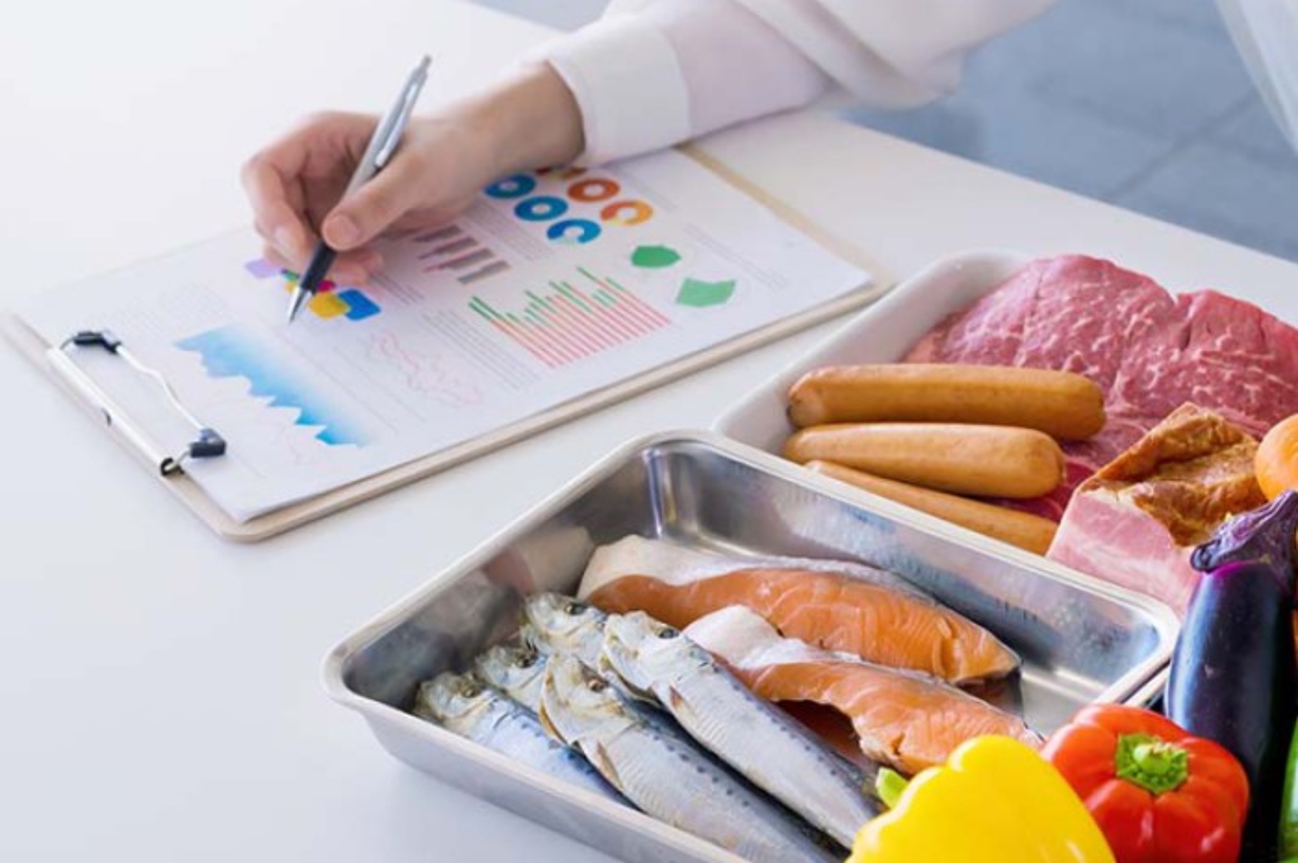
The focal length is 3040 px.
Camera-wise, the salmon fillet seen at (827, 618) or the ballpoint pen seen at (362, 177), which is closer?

the salmon fillet

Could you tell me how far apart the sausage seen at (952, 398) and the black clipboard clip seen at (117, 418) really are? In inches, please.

12.9 in

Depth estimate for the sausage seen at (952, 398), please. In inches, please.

45.3 in

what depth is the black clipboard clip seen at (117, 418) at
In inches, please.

47.1 in

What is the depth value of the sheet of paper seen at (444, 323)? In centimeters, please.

126.5 cm

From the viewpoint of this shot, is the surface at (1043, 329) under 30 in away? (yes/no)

no

